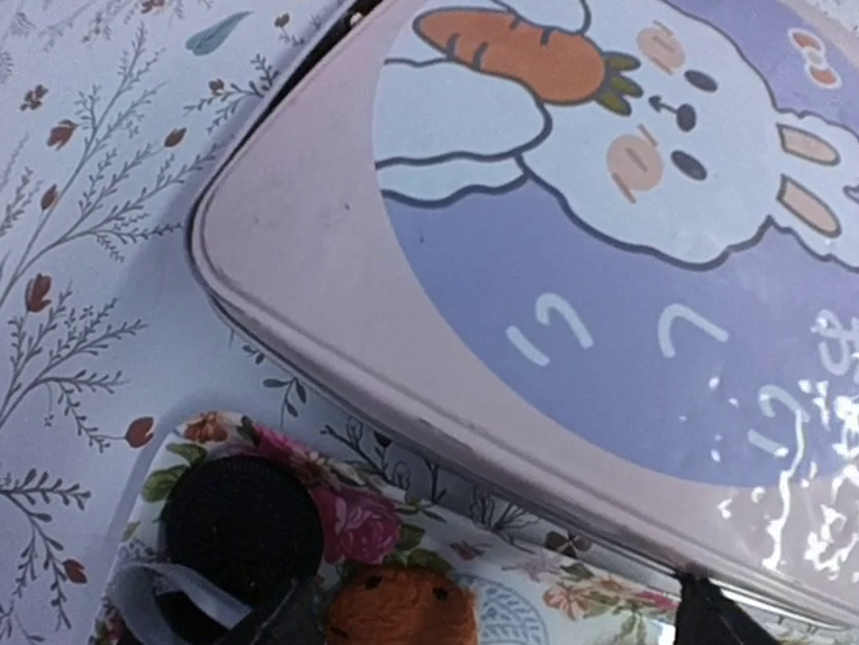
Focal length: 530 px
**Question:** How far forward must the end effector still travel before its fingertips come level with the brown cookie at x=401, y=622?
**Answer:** Approximately 2 centimetres.

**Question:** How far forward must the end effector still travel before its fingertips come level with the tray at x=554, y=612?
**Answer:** Approximately 3 centimetres.

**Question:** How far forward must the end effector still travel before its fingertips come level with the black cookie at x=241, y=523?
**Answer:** Approximately 3 centimetres.

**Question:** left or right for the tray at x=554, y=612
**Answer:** Right, that's it.

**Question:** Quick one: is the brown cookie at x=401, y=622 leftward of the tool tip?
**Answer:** yes

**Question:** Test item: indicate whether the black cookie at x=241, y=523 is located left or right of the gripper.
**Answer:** Left, judging by the image.

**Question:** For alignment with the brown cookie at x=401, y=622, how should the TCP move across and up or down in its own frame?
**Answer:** It's 3 centimetres left and 4 centimetres down in the gripper's frame.

